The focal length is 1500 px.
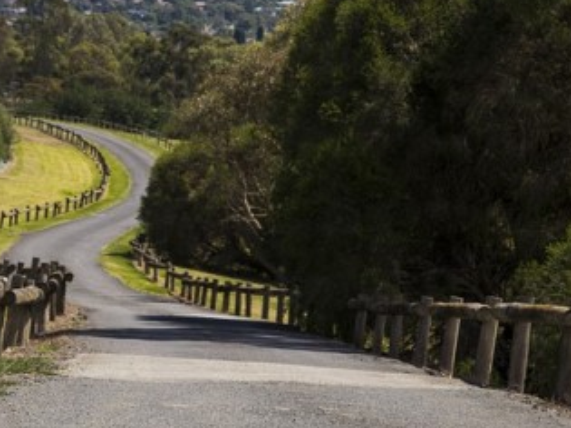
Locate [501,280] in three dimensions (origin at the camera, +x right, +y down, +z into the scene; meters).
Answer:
(5.01, 1.54, 36.47)

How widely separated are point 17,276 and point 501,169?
52.1ft

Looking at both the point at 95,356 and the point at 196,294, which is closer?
the point at 95,356

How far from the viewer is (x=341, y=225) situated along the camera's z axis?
36.7 metres

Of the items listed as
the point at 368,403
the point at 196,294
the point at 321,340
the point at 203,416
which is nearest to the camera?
the point at 203,416

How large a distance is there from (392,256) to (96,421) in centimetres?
2507

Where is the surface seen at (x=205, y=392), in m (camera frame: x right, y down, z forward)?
(-0.75, 1.67, 14.13)

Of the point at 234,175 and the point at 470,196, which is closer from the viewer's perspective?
the point at 470,196

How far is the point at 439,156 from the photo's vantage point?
118 ft

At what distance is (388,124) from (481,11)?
3.39 meters

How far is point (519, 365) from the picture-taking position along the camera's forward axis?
18245mm

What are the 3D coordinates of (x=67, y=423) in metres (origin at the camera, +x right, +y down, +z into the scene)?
(-1.58, 1.53, 10.90)

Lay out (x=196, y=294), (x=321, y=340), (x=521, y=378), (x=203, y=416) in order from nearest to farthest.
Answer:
(x=203, y=416), (x=521, y=378), (x=321, y=340), (x=196, y=294)

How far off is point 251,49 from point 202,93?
288 centimetres

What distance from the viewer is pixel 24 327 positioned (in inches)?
861

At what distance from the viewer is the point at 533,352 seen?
30.7 metres

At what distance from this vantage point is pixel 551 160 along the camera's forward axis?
111ft

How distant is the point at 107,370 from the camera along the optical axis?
1660 cm

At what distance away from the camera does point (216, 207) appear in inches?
2754

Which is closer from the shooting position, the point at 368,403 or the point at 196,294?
the point at 368,403

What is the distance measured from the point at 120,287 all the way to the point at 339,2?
2519cm

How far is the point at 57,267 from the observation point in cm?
3059

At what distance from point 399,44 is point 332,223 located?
470 centimetres
